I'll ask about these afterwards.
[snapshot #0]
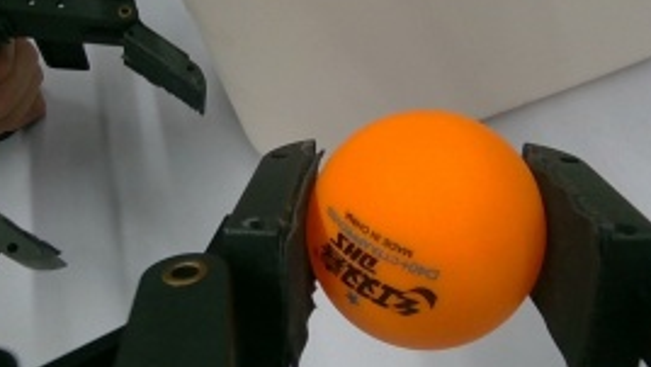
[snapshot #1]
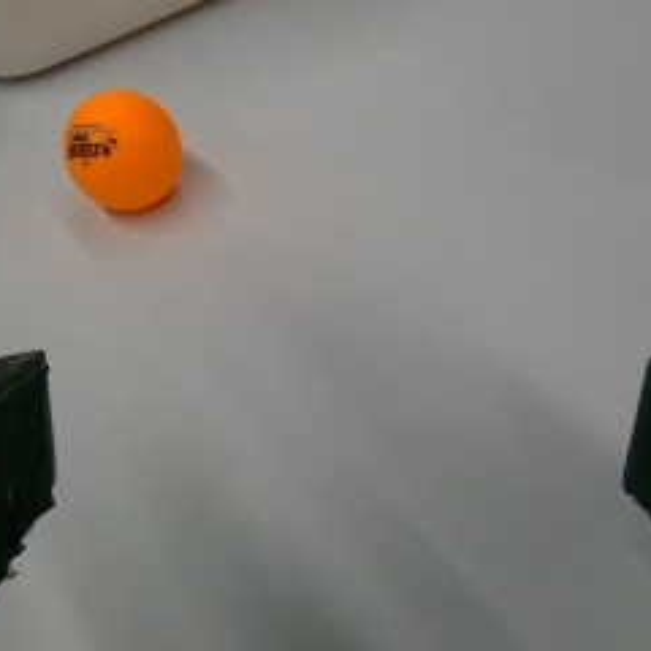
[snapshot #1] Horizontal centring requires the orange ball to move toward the right.
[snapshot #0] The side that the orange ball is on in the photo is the right.
